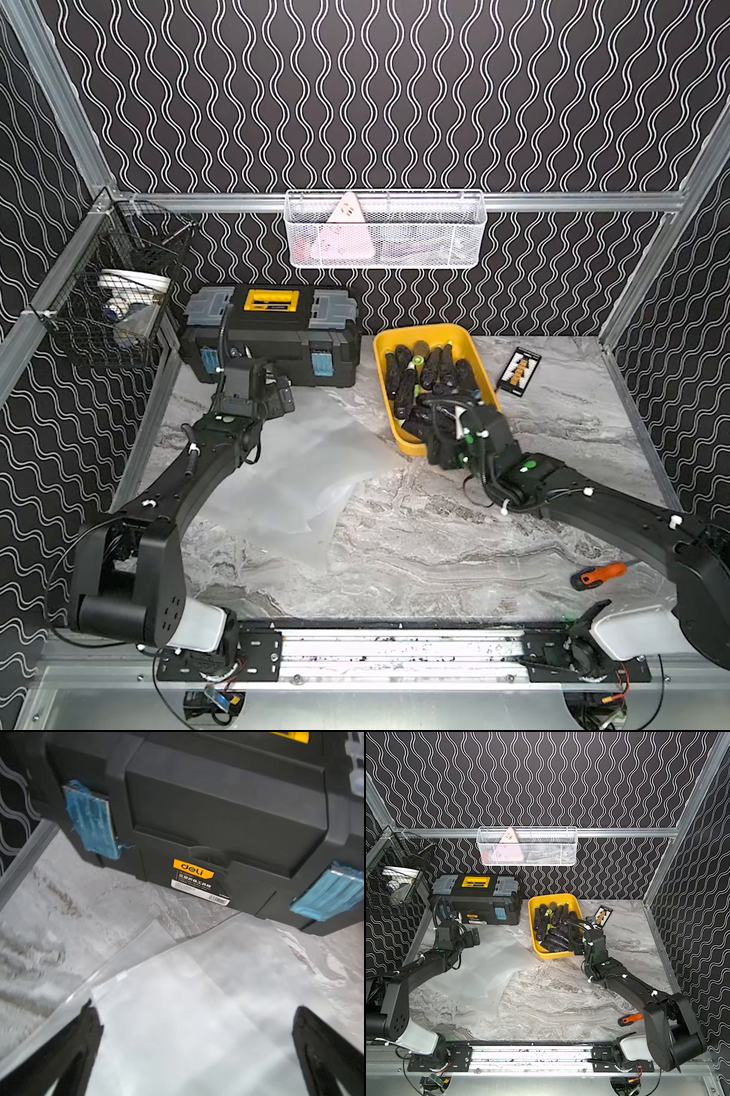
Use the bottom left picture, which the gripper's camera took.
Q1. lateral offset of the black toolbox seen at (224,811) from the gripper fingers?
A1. 2.3 centimetres to the right

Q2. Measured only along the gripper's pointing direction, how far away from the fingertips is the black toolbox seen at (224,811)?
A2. about 11.6 centimetres

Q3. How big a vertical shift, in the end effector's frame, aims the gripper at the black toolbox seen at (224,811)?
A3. 7.6 centimetres up

